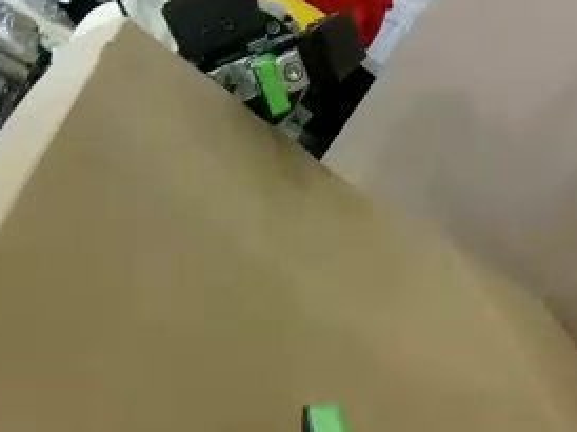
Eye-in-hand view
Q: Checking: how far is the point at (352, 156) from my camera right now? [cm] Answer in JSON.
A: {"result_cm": 77.4}
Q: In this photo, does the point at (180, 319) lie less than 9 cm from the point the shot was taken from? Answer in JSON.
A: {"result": false}
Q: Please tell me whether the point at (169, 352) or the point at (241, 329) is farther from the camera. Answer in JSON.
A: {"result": "point at (241, 329)"}
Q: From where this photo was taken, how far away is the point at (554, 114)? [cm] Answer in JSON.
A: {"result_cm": 48.2}
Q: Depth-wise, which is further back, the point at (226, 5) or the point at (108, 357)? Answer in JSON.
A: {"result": "point at (226, 5)"}
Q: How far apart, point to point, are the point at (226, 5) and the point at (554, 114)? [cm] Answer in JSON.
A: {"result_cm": 22.8}
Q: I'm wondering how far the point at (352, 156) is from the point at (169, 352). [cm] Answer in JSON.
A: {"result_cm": 63.8}
